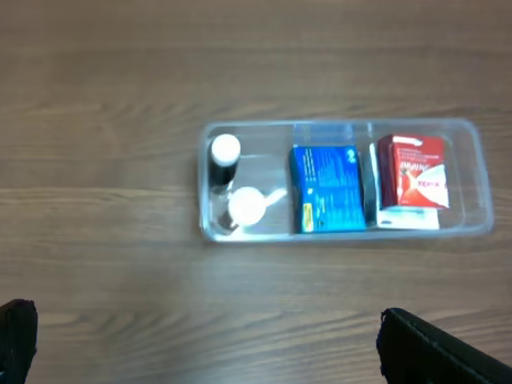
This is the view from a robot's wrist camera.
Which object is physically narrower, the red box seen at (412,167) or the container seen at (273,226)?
The red box
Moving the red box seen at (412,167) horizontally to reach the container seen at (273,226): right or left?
Left
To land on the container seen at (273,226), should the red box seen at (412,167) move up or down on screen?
Down
